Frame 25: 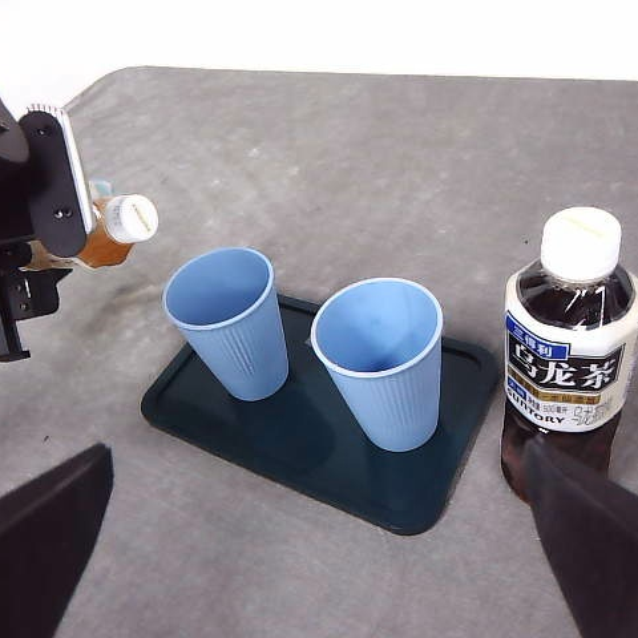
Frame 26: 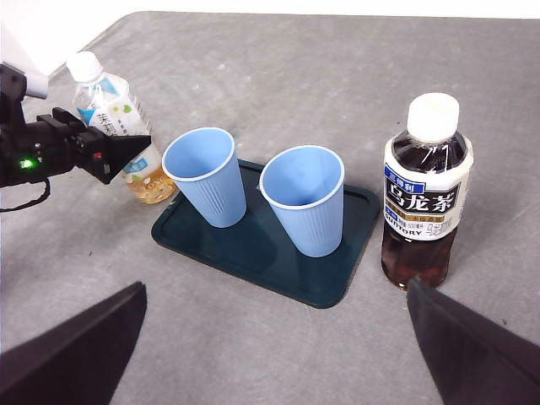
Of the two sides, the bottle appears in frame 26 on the right.
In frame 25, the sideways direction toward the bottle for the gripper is right.
